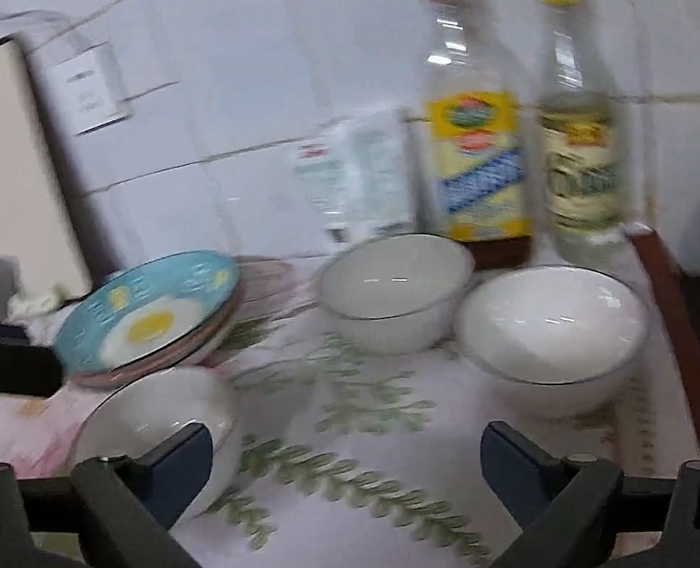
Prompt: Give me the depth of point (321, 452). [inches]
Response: Approximately 13.6in.

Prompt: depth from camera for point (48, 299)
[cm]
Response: Approximately 64.5cm.

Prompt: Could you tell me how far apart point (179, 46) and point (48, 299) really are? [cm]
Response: Approximately 38.0cm.

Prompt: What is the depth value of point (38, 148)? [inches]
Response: Approximately 22.4in.

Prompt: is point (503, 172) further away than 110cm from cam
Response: No.

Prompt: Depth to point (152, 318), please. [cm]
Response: Approximately 51.7cm.

